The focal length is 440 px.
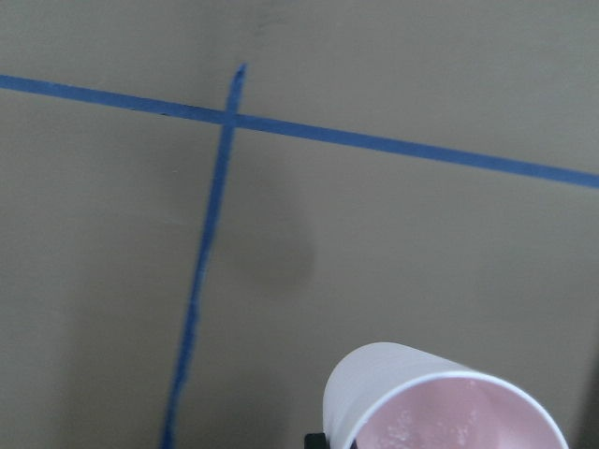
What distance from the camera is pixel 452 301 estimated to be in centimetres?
32.3

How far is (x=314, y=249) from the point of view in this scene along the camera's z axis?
324 mm

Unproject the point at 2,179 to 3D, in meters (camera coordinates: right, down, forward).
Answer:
(-0.221, -0.036, 0.322)

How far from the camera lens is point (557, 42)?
1.059 feet

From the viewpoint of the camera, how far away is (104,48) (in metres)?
0.32

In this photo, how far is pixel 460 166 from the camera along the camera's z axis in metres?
0.32

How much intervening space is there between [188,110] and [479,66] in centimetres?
21.8

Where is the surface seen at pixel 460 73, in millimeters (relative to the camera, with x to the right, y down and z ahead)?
(119, -114, 323)

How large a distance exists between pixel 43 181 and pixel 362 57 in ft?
0.83

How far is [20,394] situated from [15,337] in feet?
0.14

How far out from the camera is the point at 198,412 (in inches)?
12.73

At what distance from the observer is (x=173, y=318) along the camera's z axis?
0.32 meters

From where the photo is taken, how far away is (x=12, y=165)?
0.32 metres

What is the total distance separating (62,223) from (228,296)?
13.5 cm

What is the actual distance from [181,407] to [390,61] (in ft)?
0.99

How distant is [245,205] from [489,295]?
0.19 meters

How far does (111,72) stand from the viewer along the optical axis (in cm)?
32.2

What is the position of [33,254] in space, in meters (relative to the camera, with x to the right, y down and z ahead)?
(-0.198, 0.021, 0.322)
